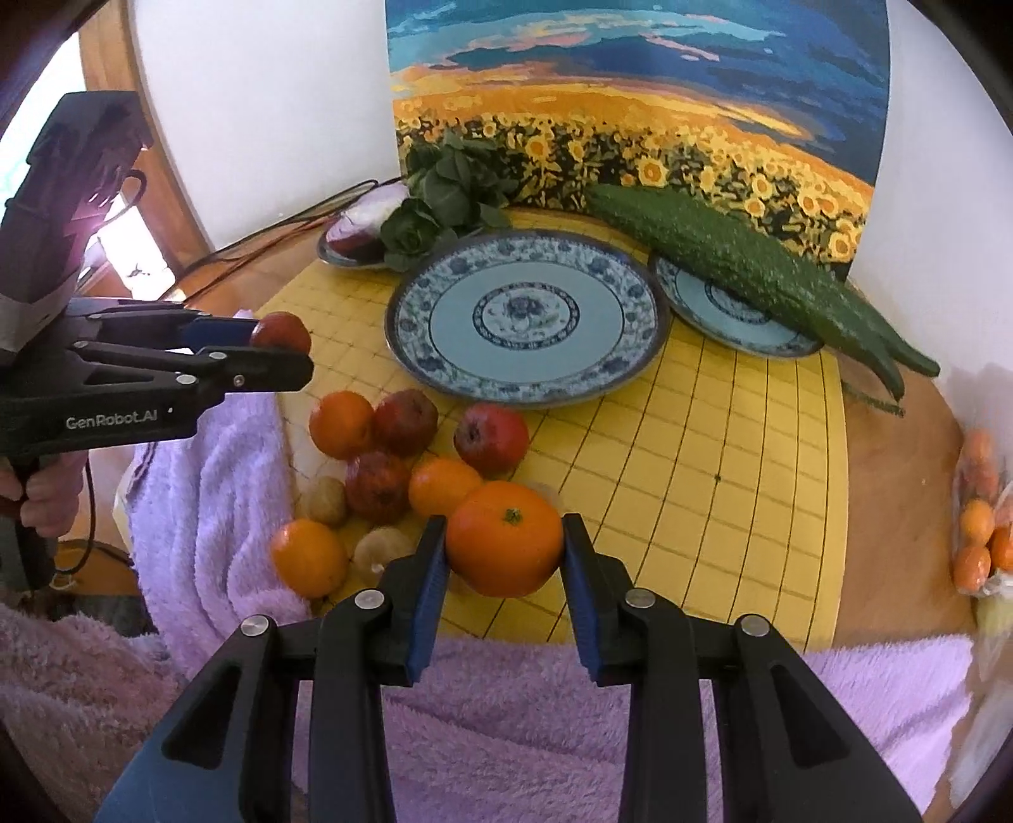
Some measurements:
### Depth estimate for the orange located at (504,535), please.
A) 0.156 m
B) 0.098 m
C) 0.249 m
D) 0.062 m
B

### width of the orange located at (504,535)?
A) 0.032 m
B) 0.015 m
A

### What's the depth to the smaller plate located at (719,315)?
A) 0.233 m
B) 0.486 m
C) 0.161 m
D) 0.337 m
A

